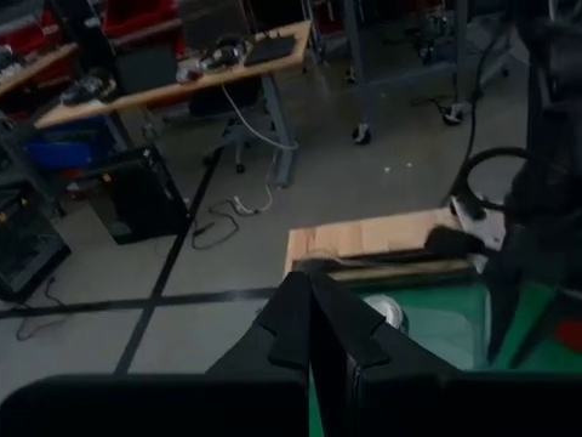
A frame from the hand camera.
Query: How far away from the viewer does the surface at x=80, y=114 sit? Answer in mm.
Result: 2391 mm.
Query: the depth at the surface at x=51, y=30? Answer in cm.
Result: 429.9 cm.
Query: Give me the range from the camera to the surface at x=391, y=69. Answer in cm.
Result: 250.2 cm.
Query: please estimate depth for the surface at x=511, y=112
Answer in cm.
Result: 255.6 cm.
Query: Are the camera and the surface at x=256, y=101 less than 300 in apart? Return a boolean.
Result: True
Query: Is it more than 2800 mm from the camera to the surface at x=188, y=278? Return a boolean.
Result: False
